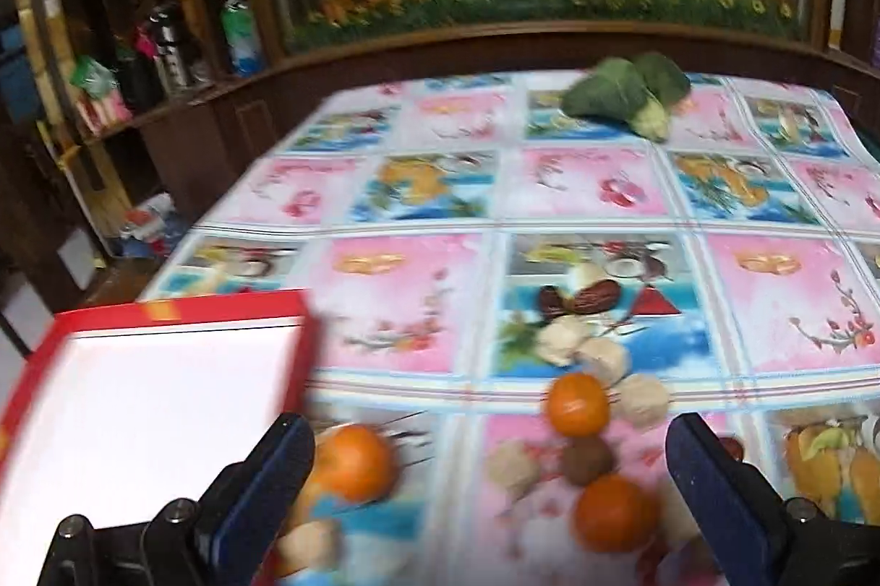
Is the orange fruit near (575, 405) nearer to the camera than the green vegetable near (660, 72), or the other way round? orange fruit
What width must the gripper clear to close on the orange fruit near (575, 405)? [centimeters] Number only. 2.9
